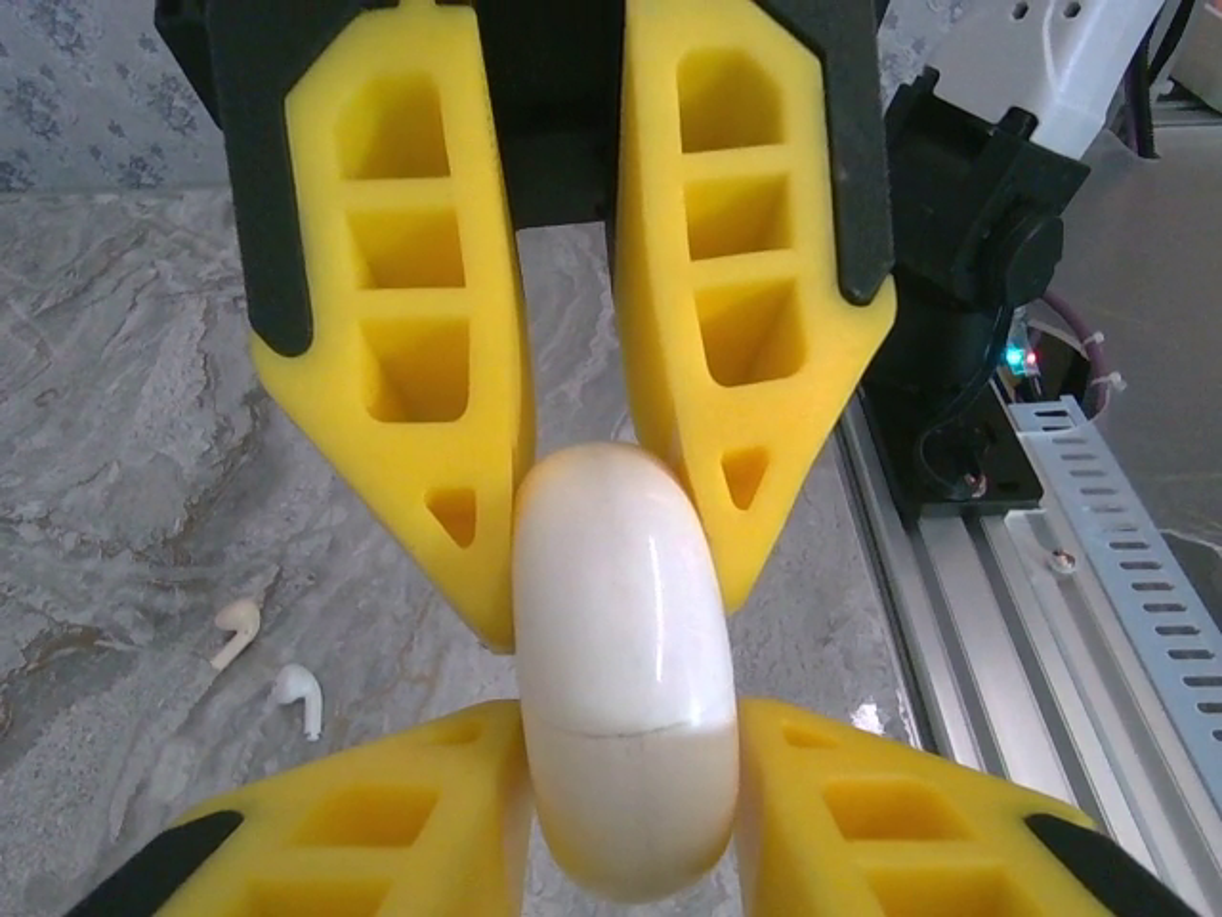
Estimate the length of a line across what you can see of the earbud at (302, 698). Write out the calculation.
Actual span ~ 2.6 cm
Edges: (280, 672), (322, 721)
Span in the image = sqrt((322 - 280)**2 + (721 - 672)**2) = 65 px
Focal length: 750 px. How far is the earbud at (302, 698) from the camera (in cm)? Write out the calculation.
Distance from the camera = focal length * actual span / span in the image = 750 * 2.6 / 65 = 30.0 cm
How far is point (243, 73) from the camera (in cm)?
7.3
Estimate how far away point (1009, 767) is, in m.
0.281
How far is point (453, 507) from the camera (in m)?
0.077
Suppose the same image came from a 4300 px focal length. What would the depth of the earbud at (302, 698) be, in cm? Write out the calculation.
Distance from the camera = focal length * actual span / span in the image = 4300 * 2.6 / 65 = 172.0 cm
